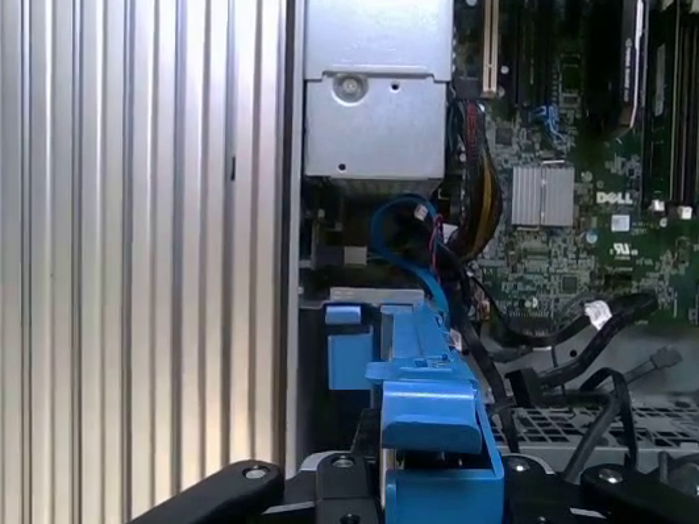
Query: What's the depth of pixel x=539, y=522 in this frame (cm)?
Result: ~9.1 cm
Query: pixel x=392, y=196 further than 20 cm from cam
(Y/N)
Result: Y
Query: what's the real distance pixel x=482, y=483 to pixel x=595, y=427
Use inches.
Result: ~5.0 in
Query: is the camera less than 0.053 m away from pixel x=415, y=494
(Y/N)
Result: N
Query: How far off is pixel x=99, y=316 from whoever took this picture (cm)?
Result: ~41.1 cm
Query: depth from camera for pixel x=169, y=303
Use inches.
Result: ~16.1 in
